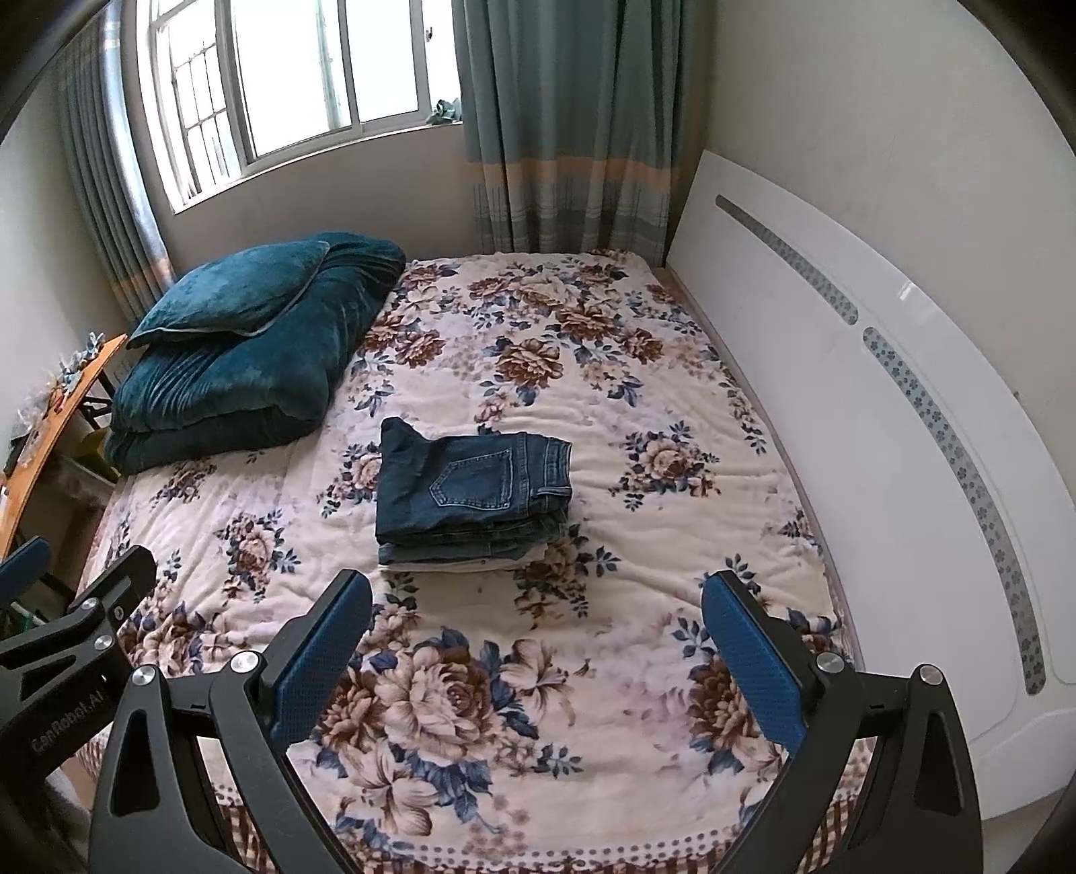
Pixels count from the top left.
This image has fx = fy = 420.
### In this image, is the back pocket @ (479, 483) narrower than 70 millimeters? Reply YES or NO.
NO

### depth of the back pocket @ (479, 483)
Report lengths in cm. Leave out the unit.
56.6

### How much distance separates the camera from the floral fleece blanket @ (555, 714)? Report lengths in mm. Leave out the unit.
468

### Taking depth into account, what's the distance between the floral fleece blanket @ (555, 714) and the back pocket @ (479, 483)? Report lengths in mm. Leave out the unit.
328

